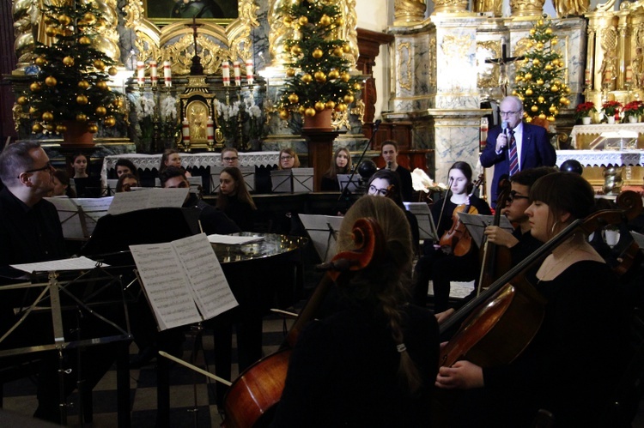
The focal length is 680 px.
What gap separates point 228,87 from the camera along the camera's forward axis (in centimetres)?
1182

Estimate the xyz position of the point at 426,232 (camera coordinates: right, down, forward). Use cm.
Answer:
(84, 15, 549)

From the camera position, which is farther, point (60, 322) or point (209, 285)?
point (209, 285)

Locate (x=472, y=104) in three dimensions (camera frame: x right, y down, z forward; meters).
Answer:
(3.34, -2.44, 15.11)

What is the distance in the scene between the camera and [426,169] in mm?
15320

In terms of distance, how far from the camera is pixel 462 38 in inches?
594

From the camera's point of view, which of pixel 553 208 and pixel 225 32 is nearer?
pixel 553 208

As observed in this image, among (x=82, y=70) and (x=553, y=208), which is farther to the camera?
(x=82, y=70)

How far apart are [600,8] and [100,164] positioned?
12156 millimetres

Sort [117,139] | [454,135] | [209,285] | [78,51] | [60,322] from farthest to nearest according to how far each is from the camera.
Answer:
[454,135] → [117,139] → [78,51] → [209,285] → [60,322]

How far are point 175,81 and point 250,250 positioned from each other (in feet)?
27.1

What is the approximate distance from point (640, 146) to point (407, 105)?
512 cm

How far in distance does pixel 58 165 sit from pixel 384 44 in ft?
27.3

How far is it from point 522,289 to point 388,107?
14.4 meters

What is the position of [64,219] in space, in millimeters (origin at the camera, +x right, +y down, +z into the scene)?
(-1919, 38, 5086)

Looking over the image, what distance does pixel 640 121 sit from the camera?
15.4 m

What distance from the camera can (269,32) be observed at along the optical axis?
12.4m

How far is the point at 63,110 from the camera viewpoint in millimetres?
9516

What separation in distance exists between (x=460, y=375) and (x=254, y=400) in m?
0.81

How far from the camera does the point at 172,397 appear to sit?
4578 mm

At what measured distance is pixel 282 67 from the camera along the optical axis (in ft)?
39.3

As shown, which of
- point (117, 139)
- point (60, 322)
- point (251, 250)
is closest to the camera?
point (60, 322)

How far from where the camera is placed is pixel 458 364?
249 centimetres
